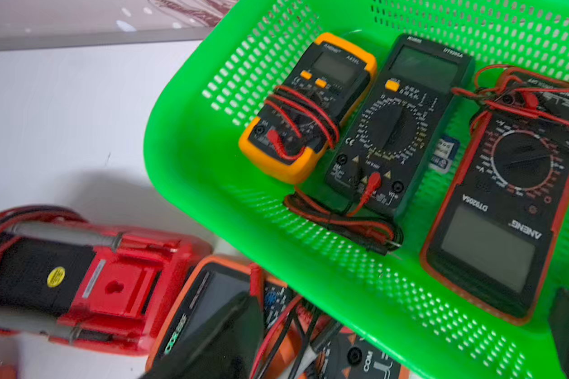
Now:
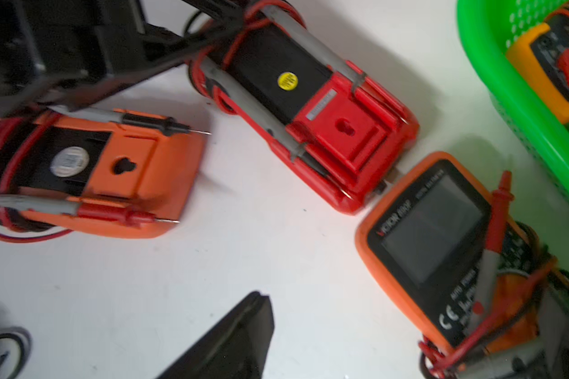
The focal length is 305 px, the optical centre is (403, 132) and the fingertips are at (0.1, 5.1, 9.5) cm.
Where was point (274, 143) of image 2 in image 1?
[53, 339]
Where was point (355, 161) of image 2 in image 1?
[132, 309]
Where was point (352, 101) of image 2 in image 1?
[118, 261]
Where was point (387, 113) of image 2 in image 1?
[152, 253]
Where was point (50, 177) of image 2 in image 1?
out of view
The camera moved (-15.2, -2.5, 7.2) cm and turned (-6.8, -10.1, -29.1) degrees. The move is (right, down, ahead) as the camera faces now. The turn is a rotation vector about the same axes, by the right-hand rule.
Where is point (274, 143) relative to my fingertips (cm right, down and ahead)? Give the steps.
Match in image 1: (53, 339)
Lens distortion: small
Without the rotation = (53, 339) rotated by (6.8, 10.1, 29.1) degrees = (131, 121)
Shift in x = 131 − 274 = -143 px
Pixels from centre = 131 − 403 = -272 px
Depth = (focal length × move right − pixels from centre × move ahead) / shift = (305 × (-15.2) − (-272) × 7.2) / (-143) = (-4636 − (-1958.4)) / (-143) = -2677.6 / (-143) = 18.7 cm
Right of the camera = (x − centre x) × depth / focal length = (274 − 403) × 18.7 / 305 = -7.9 cm
Down from the camera = (y − centre y) × depth / focal length = (143 − 132) × 18.7 / 305 = 0.7 cm
From the fingertips = (right, down, depth) − fingertips = (-7.9, 0.7, 18.7) − (0.1, 5.1, 9.5) = (-8.0, -4.4, 9.2) cm
If I closed now, would that point be between the fingertips? no
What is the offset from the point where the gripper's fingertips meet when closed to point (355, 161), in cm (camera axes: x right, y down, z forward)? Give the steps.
Match in image 1: (132, 309)
Lens distortion: small
Without the rotation = (132, 309) rotated by (6.8, 10.1, 29.1) degrees = (188, 131)
Shift in x = 188 − 355 = -167 px
Pixels from centre = 188 − 403 = -215 px
Depth = (focal length × move right − pixels from centre × move ahead) / shift = (305 × (-15.2) − (-215) × 7.2) / (-167) = (-4636 − (-1548)) / (-167) = -3088 / (-167) = 18.5 cm
Right of the camera ≈ -2.9 cm
Down from the camera ≈ 1.6 cm
From the fingertips = (right, down, depth) − fingertips = (-2.9, 1.6, 18.5) − (0.1, 5.1, 9.5) = (-3.0, -3.5, 9.0) cm
If I closed now, would that point be between the fingertips? no
